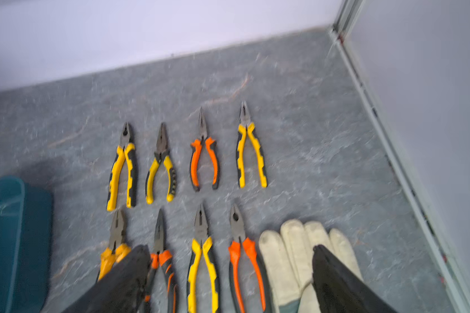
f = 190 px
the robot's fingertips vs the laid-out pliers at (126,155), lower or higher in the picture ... lower
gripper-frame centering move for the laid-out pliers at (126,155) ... left: 20.9 centimeters / down: 9.3 centimeters
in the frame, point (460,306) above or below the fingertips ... below
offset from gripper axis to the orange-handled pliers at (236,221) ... right: 1.3 centimeters / down: 15.5 centimeters
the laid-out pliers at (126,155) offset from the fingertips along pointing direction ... 27.5 centimeters
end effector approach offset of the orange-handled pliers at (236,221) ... 17.4 centimeters
